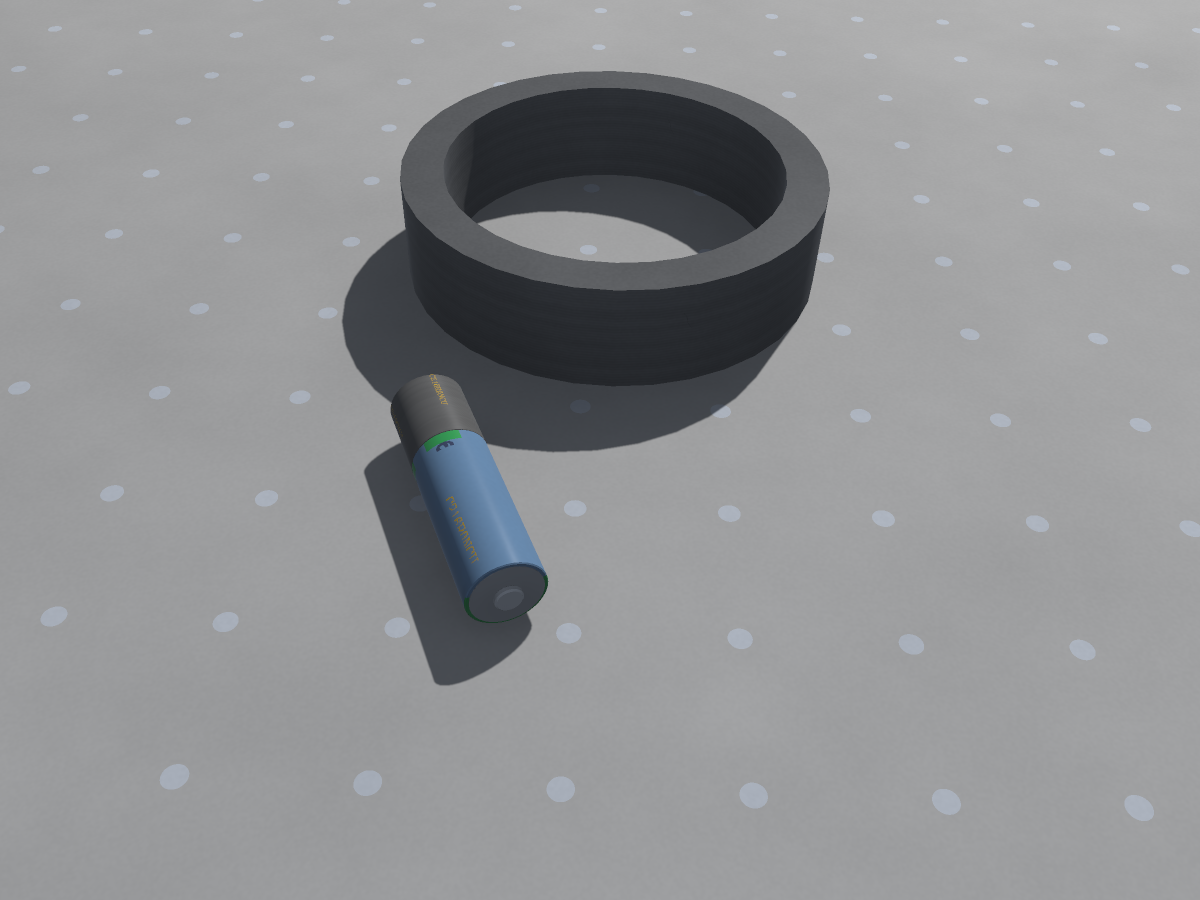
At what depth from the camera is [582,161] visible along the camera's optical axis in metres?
0.29

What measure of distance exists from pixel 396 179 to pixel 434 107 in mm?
40

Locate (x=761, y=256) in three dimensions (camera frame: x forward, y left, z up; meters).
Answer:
(0.222, -0.032, 0.039)

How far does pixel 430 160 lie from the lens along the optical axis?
9.71 inches

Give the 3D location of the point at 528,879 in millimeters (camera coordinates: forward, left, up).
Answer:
(153, 10, -59)

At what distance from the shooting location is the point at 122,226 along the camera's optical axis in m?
0.27

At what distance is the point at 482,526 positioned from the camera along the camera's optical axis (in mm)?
181

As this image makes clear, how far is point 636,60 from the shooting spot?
341 millimetres

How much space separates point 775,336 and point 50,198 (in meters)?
0.18

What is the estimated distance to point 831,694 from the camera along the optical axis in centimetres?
17.6

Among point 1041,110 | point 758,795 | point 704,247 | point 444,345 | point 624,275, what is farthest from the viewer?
point 1041,110

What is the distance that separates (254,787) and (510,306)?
0.338ft

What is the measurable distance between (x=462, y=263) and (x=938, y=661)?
11.7 cm

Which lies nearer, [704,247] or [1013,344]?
[1013,344]

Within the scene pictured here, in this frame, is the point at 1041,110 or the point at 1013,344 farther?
the point at 1041,110

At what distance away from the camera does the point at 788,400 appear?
228mm

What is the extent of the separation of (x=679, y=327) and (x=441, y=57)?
0.17m

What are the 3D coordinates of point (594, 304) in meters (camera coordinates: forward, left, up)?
(0.215, 0.001, 0.028)

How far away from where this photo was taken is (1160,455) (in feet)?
0.72

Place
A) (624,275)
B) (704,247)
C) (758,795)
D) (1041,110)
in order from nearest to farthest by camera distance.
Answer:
(758,795), (624,275), (704,247), (1041,110)

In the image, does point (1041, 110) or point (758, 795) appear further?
point (1041, 110)

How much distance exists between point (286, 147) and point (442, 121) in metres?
0.06

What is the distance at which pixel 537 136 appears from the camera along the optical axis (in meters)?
0.28
